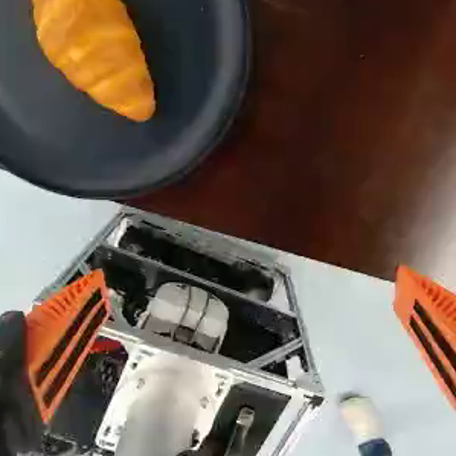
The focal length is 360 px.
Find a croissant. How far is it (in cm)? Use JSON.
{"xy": [89, 40], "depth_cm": 25.2}
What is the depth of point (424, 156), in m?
0.334
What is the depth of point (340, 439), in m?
1.395
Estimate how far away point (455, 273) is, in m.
0.374
